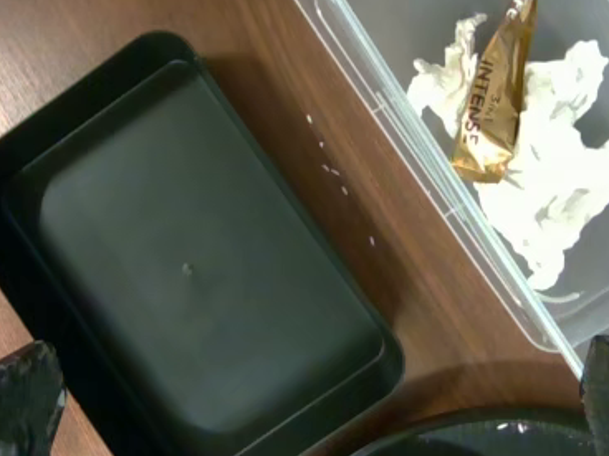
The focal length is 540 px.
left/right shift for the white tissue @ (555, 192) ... right: 145 mm
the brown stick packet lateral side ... right
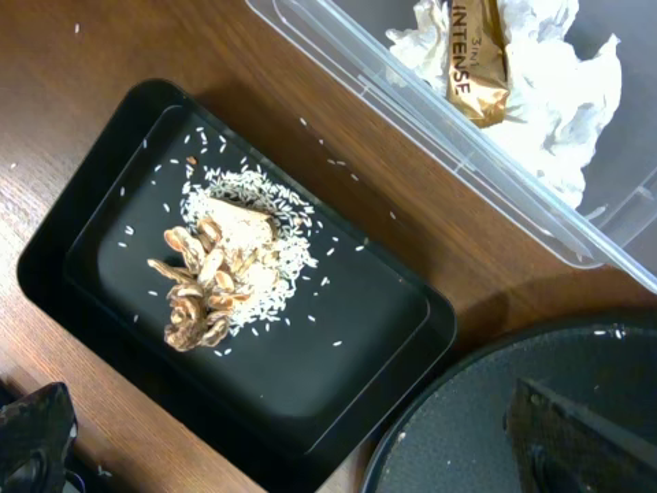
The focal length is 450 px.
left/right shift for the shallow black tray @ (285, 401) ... left: 6 mm
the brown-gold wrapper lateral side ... right
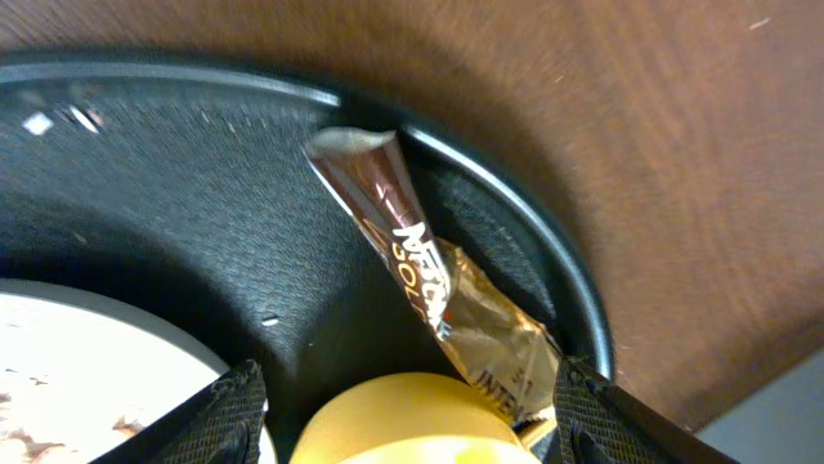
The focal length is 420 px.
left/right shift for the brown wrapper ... right: 32 mm
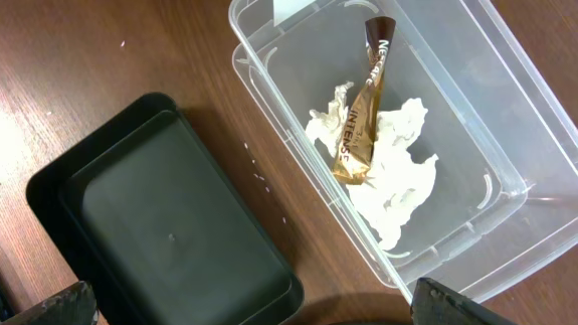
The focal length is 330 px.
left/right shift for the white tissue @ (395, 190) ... right: 145 mm
